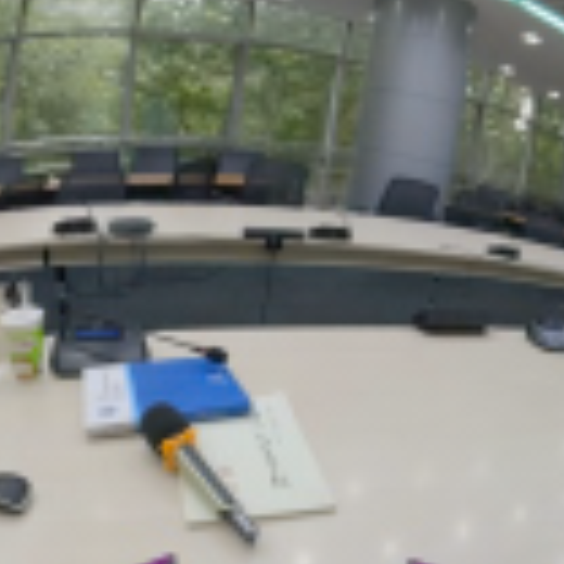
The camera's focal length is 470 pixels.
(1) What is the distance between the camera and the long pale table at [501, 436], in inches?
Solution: approx. 33.1 in
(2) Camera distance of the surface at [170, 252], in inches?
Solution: approx. 80.2 in
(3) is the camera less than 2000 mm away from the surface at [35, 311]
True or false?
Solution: true
